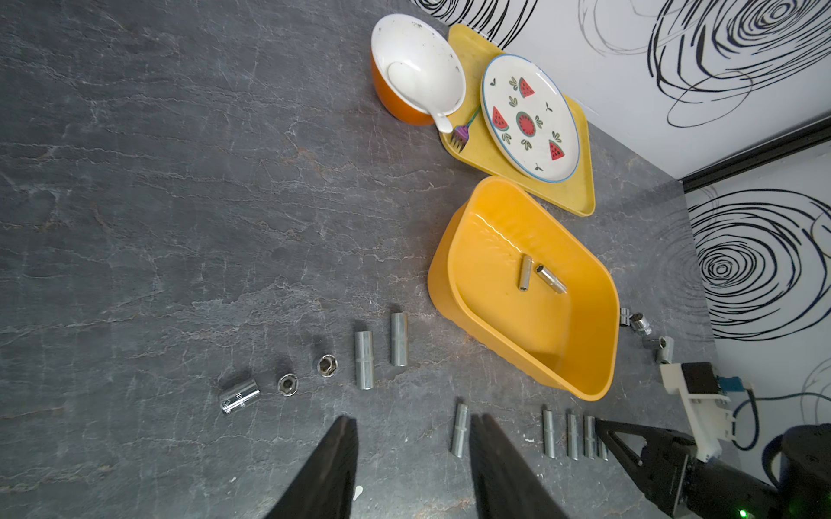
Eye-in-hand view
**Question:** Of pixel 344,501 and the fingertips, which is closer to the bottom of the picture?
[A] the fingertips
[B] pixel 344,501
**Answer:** B

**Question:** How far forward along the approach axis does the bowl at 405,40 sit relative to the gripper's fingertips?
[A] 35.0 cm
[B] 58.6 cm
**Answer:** A

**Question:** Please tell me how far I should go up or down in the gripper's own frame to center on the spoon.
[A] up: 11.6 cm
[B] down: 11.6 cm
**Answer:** A

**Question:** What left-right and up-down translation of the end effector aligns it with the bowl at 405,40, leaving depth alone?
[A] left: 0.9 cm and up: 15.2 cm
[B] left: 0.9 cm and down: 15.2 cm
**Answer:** A

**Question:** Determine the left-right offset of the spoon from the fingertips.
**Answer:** left: 0.9 cm

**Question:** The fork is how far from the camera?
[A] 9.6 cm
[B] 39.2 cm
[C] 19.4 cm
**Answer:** B

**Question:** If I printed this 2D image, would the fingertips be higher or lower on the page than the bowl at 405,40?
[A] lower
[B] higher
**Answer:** A

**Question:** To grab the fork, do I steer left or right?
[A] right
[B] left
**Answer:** A

